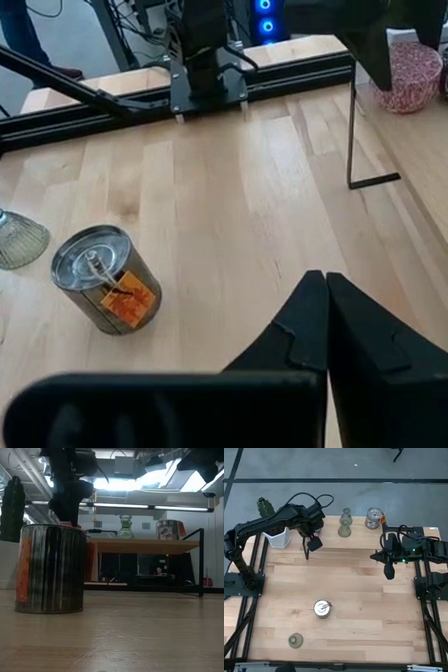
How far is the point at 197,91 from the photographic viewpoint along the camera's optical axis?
666mm

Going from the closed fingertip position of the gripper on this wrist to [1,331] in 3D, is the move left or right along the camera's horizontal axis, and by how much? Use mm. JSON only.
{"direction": "left", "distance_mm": 266}

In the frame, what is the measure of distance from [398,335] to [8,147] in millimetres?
760

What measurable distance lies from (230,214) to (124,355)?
0.203m

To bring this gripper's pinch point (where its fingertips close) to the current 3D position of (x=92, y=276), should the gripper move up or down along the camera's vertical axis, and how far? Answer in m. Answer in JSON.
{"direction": "down", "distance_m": 0.029}

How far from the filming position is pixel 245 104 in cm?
65.3

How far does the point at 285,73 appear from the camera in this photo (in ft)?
2.248

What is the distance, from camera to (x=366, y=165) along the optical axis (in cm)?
52.3

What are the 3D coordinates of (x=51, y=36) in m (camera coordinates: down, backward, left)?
(-1.276, -2.935, 1.152)

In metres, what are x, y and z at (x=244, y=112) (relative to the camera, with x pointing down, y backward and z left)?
(-0.182, -0.659, -0.036)

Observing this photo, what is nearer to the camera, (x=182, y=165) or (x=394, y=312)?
(x=394, y=312)

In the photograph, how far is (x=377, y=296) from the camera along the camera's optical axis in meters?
0.398

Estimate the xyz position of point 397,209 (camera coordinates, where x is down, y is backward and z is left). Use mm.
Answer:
(-18, -464, -212)

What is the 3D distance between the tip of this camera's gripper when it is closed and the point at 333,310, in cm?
2.5

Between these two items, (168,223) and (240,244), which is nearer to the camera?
(240,244)

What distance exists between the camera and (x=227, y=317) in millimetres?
424

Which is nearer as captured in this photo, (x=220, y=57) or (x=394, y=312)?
(x=394, y=312)

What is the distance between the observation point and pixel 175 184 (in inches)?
22.74

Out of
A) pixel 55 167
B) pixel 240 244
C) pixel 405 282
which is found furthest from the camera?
pixel 55 167

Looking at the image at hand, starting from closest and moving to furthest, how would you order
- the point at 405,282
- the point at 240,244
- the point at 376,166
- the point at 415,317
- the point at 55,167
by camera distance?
1. the point at 415,317
2. the point at 405,282
3. the point at 240,244
4. the point at 376,166
5. the point at 55,167

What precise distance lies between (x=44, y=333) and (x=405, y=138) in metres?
0.418

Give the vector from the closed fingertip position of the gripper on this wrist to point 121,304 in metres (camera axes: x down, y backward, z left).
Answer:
(0.056, -0.284, 0.120)

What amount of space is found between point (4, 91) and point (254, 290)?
66.1 centimetres

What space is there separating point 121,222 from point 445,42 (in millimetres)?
429

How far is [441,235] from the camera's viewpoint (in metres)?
0.265

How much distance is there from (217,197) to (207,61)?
0.766 ft

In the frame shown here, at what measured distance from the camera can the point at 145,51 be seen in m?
2.067
